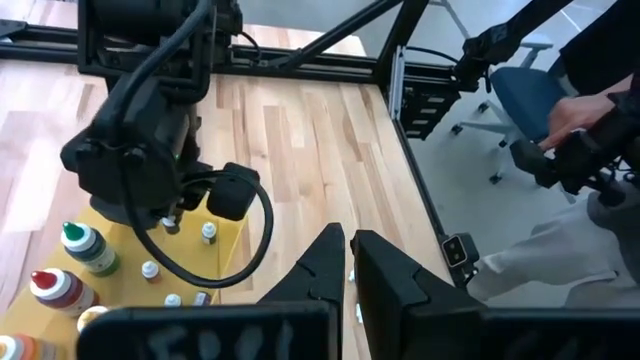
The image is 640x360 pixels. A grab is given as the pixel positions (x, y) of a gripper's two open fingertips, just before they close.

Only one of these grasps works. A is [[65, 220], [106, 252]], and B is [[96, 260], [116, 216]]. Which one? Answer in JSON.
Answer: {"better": "A", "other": "misses"}

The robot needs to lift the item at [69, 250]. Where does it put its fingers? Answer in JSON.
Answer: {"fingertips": [[38, 261], [115, 216]]}

